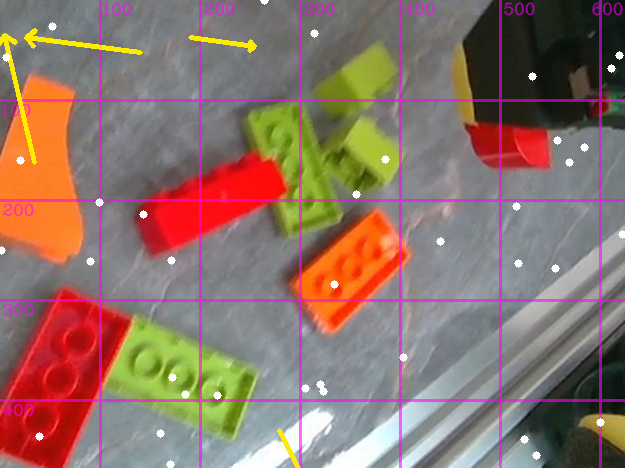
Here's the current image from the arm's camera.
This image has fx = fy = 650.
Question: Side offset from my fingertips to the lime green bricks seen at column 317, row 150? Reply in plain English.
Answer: Should be 2.0cm to the right.

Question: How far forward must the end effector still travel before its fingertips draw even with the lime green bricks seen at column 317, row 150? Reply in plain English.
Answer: 23.8cm ahead.

